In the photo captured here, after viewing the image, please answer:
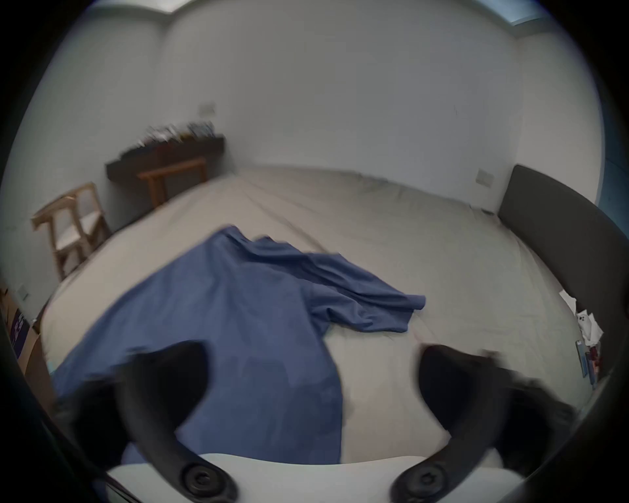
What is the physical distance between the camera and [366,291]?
0.273 m

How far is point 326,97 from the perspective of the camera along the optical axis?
2.961 feet

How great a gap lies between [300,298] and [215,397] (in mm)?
161

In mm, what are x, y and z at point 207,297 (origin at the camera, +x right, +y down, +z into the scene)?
(-160, 67, 245)

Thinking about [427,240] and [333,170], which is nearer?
[427,240]

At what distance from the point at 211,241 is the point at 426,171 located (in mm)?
1320

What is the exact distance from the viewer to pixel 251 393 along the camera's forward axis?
0.151m

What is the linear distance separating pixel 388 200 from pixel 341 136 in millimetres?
631

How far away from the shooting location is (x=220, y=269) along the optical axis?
28.9 cm

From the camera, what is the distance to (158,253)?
0.317 m

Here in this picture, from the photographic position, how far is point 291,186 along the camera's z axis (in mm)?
716

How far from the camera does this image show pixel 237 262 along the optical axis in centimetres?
30.0

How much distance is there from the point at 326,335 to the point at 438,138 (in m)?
1.352

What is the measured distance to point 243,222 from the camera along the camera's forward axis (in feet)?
1.470

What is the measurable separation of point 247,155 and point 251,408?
1.448 metres

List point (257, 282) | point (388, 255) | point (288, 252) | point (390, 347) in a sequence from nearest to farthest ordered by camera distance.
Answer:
point (390, 347) < point (257, 282) < point (288, 252) < point (388, 255)

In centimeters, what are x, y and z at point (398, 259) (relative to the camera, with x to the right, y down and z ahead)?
(19.0, 1.7, 39.6)

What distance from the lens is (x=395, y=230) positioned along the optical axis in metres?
0.511

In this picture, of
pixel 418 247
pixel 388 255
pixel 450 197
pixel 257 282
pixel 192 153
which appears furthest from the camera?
pixel 450 197

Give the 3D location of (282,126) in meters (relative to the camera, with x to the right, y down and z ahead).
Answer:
(-0.219, -0.845, 1.053)

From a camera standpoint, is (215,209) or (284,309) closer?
(284,309)

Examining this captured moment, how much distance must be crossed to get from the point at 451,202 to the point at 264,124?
136.0 cm
